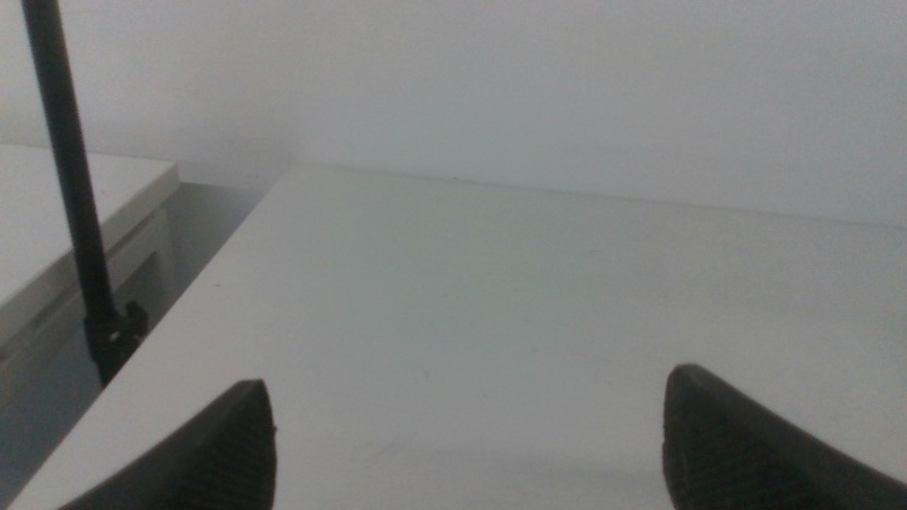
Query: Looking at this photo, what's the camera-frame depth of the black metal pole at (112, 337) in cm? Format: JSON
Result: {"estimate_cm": 45.7}
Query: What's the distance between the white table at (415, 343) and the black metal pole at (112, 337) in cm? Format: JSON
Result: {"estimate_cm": 22.5}
